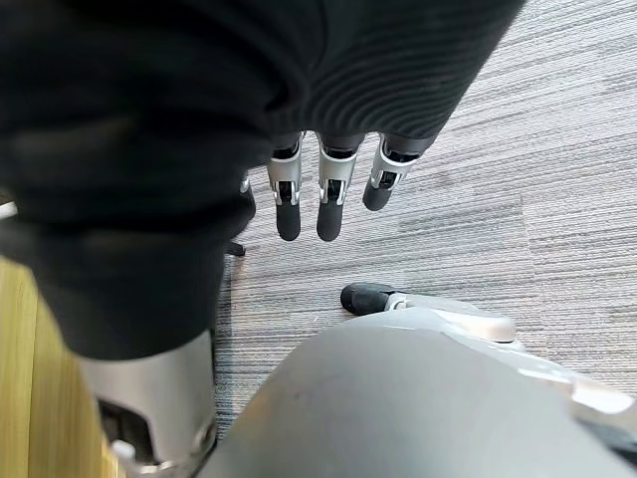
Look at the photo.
<question>When you look at this picture and think about how far things are from the camera, which would you say is nearer, the point at [280, 376] or the point at [272, 280]?</question>
<answer>The point at [280, 376]</answer>
<question>what is distance of the point at [558, 397] to the camera</question>
<answer>Approx. 6.4 cm</answer>
<question>Can you tell me which is farther away, the point at [284, 308] or the point at [281, 407]?</question>
<answer>The point at [284, 308]</answer>
